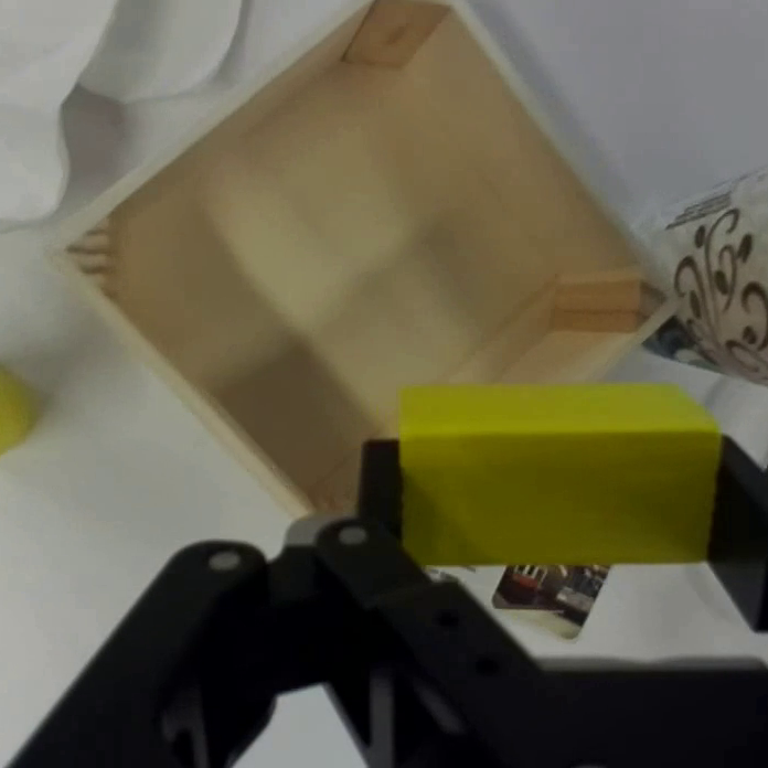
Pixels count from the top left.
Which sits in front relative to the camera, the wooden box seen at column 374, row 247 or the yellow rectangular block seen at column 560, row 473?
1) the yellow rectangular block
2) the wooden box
1
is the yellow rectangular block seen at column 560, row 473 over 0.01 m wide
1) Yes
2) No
1
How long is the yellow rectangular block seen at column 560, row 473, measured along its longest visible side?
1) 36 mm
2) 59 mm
2
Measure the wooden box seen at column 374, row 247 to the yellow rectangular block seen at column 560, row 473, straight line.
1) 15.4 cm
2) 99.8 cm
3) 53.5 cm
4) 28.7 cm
1
